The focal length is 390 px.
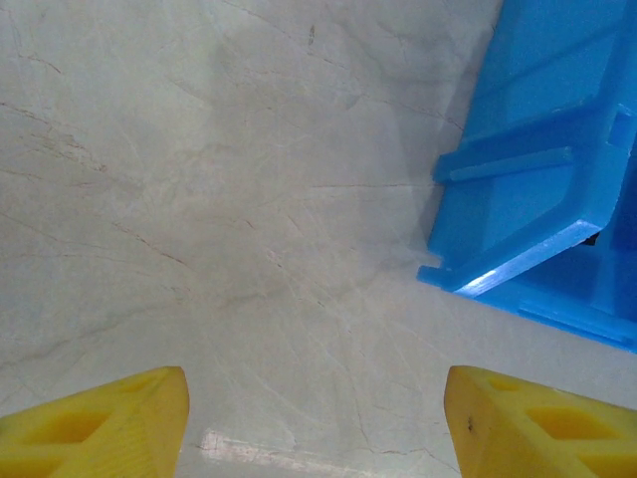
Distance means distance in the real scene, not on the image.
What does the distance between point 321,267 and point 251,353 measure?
0.199ft

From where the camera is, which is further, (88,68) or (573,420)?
(88,68)

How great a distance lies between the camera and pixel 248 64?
204 mm

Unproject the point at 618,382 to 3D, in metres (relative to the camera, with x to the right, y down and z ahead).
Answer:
(0.214, 0.100, 0.271)

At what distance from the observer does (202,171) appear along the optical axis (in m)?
0.202

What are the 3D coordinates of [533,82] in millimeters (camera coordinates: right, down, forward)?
(101, -72, 176)

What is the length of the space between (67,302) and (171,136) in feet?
0.317

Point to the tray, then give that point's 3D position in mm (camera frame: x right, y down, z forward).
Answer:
(537, 179), at (88, -24, 151)

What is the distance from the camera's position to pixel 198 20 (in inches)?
7.79

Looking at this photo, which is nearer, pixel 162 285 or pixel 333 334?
pixel 162 285

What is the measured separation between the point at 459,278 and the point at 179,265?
0.137 metres

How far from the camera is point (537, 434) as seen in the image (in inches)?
2.38

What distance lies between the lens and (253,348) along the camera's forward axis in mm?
213

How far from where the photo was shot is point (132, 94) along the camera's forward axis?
19.3cm

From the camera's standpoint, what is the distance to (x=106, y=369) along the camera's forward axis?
19.6cm

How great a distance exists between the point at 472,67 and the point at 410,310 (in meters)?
0.151

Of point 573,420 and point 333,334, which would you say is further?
point 333,334

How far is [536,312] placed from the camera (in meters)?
0.191
